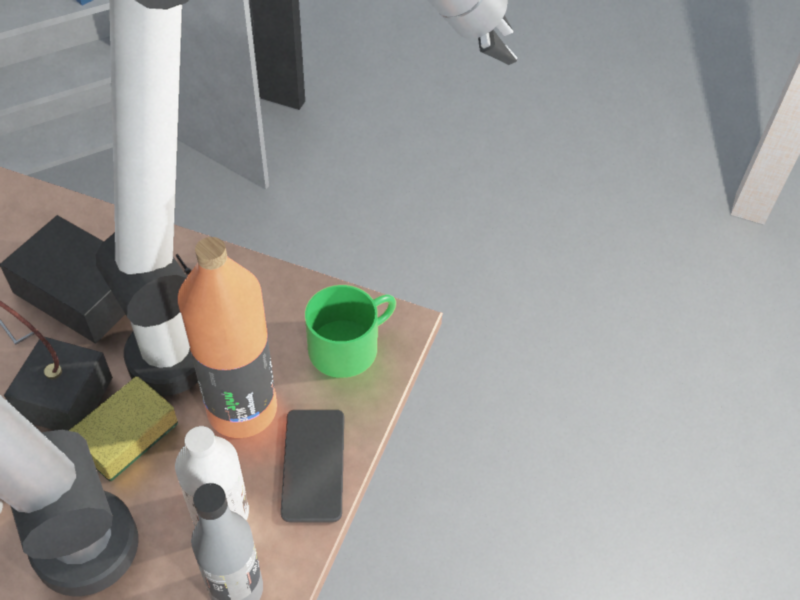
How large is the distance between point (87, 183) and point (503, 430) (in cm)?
125.5

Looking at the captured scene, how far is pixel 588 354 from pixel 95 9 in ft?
4.602

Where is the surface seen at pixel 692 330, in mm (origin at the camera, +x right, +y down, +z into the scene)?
(690, 72, 2257)

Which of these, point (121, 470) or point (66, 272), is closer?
point (121, 470)

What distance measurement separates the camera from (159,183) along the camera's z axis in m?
0.970

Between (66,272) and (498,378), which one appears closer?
(66,272)

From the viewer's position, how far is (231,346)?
3.360ft

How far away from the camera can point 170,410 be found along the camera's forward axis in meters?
1.158

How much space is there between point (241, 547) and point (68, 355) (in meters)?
0.383

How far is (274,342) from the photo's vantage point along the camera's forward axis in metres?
1.268

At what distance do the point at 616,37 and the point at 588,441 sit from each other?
141.0 centimetres

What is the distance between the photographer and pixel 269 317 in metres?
1.292

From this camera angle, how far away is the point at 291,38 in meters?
2.477

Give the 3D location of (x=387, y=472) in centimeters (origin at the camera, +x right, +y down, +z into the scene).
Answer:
(-2.6, 36.2, 201.2)

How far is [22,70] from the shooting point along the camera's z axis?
7.888 ft

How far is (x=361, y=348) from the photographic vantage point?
119.9 cm

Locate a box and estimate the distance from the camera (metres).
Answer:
(64, 278), 1.241 metres
